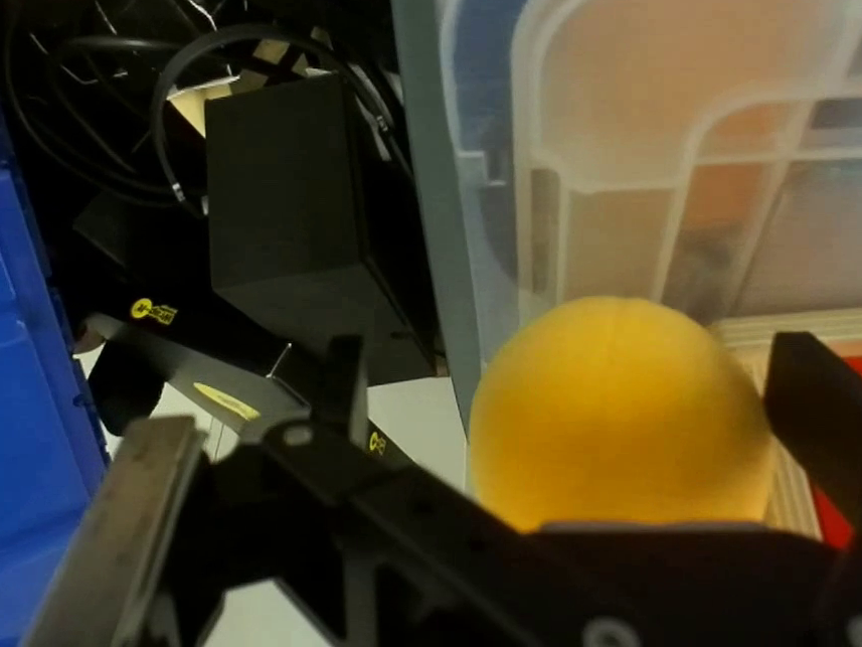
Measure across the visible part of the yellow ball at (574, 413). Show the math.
True size ≈ 6.2 cm
Opposite edges: (470, 417), (764, 406)
Apparent size = √((764 − 470)² + (417 − 406)²) = 294 px
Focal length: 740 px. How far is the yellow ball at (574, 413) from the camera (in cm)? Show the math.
Distance = focal length × true size / apparent size = 740 × 6.2 / 294 = 15.6 cm
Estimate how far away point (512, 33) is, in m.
0.129
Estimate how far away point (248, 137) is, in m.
0.283
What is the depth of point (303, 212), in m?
0.267
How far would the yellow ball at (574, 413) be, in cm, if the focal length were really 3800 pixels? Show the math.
Distance = focal length × true size / apparent size = 3800 × 6.2 / 294 = 80.1 cm
